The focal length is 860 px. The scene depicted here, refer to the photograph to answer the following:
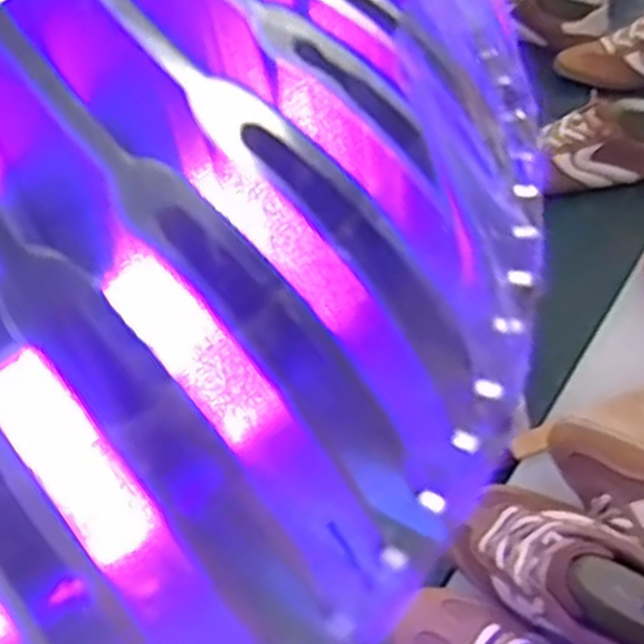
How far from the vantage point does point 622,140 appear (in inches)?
42.32

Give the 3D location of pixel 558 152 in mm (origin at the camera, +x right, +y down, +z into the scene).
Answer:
(292, -213, 1085)

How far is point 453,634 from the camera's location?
61.7 cm

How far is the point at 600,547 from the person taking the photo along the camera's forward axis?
1.890ft

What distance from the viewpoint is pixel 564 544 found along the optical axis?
0.590 m

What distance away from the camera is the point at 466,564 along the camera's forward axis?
26.81 inches

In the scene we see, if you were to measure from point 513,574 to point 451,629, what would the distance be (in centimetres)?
5.8

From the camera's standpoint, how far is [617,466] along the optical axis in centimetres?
66.3

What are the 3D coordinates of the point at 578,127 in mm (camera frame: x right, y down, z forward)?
(312, -241, 1070)

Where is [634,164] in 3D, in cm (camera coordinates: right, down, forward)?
(38.3, -19.8, 109.0)

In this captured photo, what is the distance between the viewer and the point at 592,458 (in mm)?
673

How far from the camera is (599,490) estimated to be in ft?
2.223

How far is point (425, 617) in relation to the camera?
2.062 feet
